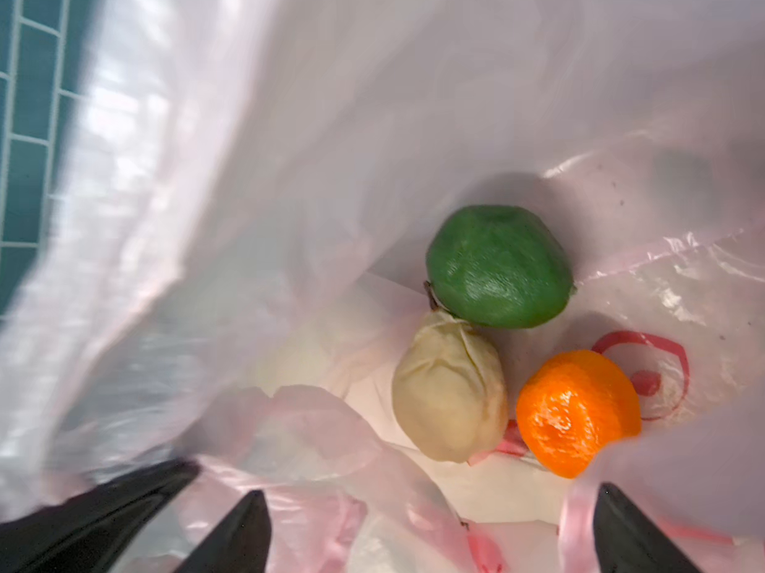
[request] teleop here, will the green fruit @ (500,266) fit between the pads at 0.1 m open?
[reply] yep
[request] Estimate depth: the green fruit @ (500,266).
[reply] roughly 0.223 m
